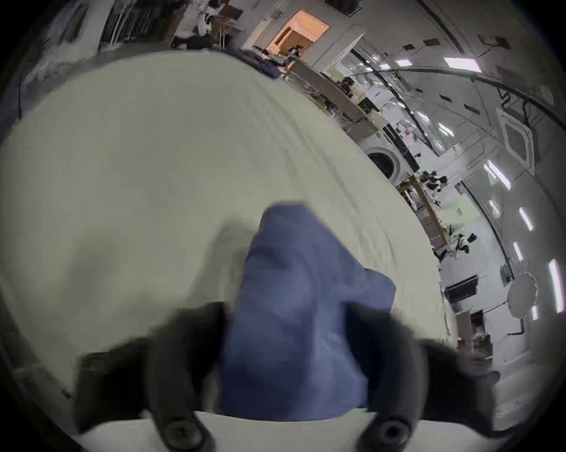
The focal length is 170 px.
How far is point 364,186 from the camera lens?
1.611ft

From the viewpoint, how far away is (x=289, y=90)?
62.6cm

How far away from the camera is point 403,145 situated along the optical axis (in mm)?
1133

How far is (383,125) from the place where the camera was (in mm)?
1091

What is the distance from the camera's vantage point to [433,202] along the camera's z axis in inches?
134.70

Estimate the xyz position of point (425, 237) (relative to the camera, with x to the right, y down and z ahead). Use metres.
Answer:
(1.181, 0.095, 1.099)

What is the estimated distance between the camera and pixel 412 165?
1.24 meters

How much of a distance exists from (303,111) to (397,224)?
21.79 inches

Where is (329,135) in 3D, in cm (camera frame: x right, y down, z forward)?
(16.8, -32.9, 54.9)

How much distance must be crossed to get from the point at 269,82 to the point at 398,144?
1232 millimetres

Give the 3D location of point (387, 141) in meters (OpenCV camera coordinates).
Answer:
(0.876, -0.719, 1.159)

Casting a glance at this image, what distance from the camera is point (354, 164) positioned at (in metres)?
0.56

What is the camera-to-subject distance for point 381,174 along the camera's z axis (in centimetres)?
91.9

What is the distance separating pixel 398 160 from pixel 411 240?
1.01 metres

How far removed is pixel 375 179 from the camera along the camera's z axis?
673mm

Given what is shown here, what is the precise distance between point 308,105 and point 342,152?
0.33 metres
